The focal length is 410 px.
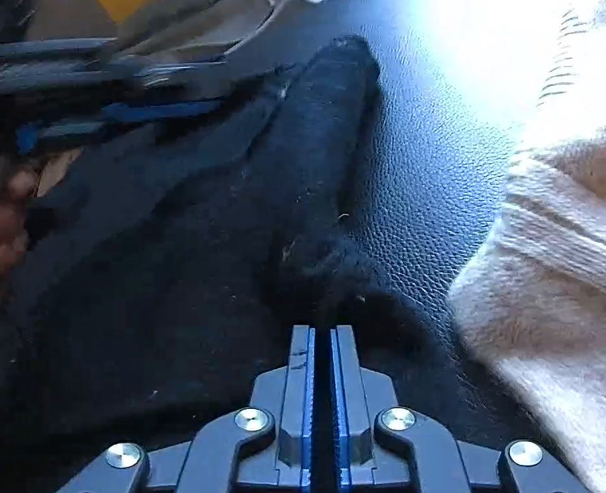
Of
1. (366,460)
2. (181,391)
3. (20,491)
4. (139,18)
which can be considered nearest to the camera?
(366,460)

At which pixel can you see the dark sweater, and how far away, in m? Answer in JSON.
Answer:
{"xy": [183, 241], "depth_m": 0.198}

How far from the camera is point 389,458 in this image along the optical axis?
74 millimetres

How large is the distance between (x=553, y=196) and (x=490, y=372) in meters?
0.053

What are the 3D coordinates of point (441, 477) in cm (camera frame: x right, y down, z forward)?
(2.4, 4.1, 6.2)

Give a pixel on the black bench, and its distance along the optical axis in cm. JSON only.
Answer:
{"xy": [424, 133], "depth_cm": 17.6}

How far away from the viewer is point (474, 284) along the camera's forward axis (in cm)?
11.3

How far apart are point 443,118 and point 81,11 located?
0.903 meters

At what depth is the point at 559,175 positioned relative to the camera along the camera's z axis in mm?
99

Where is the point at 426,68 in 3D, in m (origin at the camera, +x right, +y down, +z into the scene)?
(0.066, -0.095, 0.199)

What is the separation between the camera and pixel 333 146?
166 mm

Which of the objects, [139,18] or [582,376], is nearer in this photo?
[582,376]

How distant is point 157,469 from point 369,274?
0.287 ft

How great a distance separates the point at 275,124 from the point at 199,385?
12.8 cm

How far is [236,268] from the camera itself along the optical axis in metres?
0.167

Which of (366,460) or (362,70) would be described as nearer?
(366,460)

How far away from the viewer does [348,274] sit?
0.431 ft

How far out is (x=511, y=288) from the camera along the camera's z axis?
0.103m

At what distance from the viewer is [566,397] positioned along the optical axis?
89 mm
